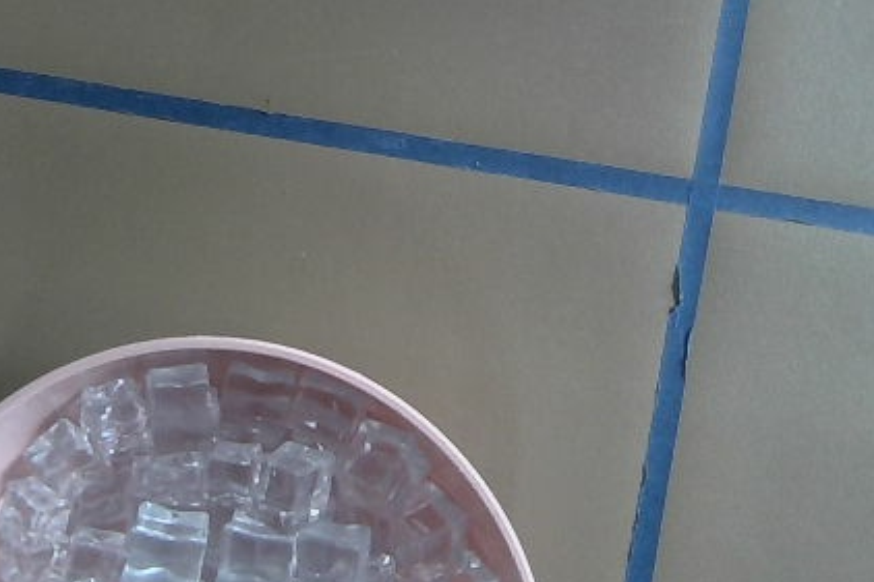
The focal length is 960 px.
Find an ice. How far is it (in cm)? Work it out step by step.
Position in the image: (332, 558)
Opposite edges: (295, 563), (367, 568)
Span in the image = √((367 − 295)² + (568 − 563)²) = 72 px
Physical span ≈ 2.4 cm
Distance = focal length × physical span / span in the image = 960 × 2.4 / 72 = 32.0 cm
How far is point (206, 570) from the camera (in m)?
0.316
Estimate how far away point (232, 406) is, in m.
0.329
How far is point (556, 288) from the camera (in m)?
0.373
